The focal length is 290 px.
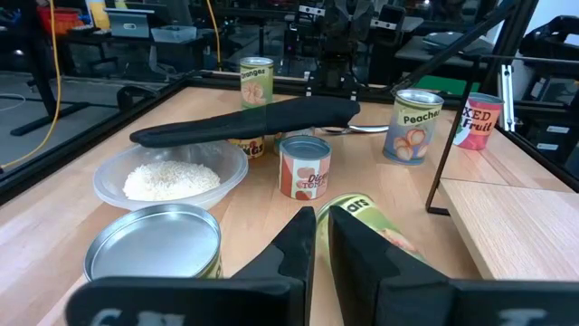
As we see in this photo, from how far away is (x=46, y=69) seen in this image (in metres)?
2.27

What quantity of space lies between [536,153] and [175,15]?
2199 millimetres

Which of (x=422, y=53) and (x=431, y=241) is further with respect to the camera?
(x=422, y=53)

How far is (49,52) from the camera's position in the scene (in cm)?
230.0

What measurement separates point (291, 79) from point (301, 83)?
44 mm

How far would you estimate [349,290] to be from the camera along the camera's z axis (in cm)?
7.7

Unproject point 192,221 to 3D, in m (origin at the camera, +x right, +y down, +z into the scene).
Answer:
(-0.060, 0.033, 0.175)

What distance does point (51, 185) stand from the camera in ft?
1.17

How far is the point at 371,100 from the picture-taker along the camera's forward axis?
70.8cm

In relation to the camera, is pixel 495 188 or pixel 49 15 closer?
pixel 495 188

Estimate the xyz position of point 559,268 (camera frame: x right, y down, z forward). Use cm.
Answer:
(20.8, 7.9, 22.5)

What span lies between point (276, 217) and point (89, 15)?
7.651 ft

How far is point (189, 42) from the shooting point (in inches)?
73.90

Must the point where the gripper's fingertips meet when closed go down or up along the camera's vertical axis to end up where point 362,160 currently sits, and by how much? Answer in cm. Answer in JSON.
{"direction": "up", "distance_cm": 2.8}

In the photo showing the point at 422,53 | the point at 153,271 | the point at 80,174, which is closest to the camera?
the point at 153,271

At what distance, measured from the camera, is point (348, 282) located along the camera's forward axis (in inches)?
3.07

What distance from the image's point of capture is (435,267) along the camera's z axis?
0.28 meters

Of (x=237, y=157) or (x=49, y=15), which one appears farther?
(x=49, y=15)

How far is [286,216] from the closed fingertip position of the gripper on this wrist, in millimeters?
227

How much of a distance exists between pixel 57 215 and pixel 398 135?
0.44 metres

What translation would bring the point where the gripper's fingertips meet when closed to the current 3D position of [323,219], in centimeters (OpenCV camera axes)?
(1.7, 2.7, 14.4)

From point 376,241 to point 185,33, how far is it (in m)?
2.11

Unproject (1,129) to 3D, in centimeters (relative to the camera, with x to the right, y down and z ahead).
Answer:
(-232.6, -29.1, 232.4)

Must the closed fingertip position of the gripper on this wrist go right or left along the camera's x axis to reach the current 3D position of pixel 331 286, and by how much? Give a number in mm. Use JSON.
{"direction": "right", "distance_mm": 24}

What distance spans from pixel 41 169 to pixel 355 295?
1.455 ft

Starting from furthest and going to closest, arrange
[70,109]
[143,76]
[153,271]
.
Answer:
[143,76] → [70,109] → [153,271]

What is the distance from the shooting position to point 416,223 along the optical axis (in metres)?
0.33
